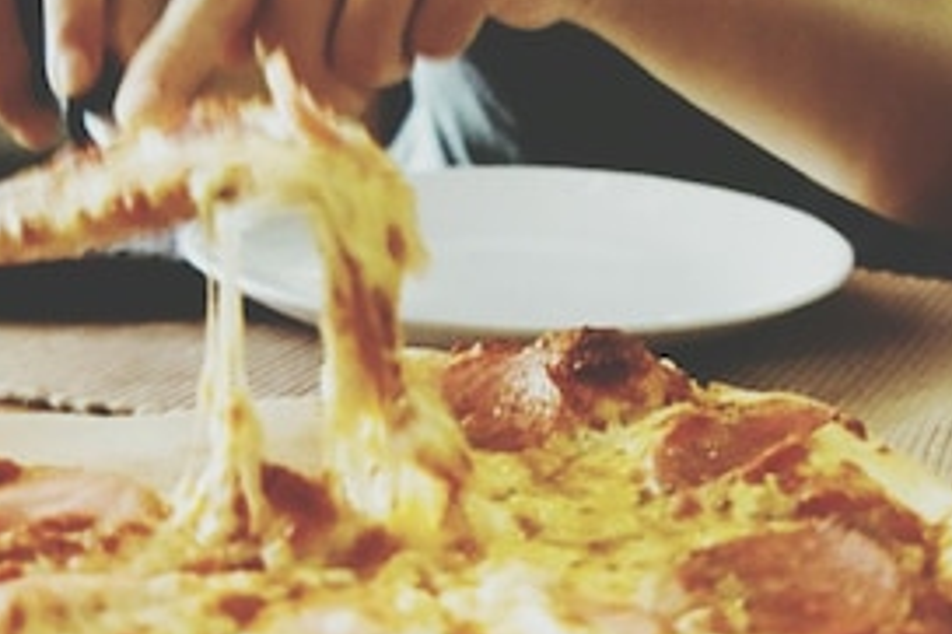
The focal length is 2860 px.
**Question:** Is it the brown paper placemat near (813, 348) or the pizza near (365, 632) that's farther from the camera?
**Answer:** the brown paper placemat

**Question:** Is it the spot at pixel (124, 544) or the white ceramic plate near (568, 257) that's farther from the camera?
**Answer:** the white ceramic plate near (568, 257)

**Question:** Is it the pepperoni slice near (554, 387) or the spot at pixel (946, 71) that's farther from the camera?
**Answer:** the spot at pixel (946, 71)

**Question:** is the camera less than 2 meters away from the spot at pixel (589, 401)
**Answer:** yes

